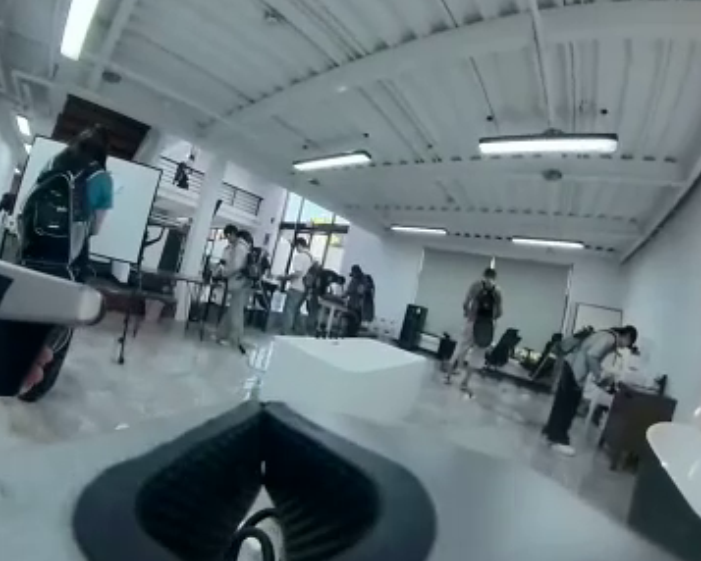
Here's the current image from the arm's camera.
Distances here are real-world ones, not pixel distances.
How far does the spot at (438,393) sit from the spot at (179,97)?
about 4.92 meters
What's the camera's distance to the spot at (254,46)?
about 2.00 meters
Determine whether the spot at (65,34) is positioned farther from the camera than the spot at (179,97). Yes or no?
no
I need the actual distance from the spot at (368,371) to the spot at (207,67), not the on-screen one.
about 3.15 meters
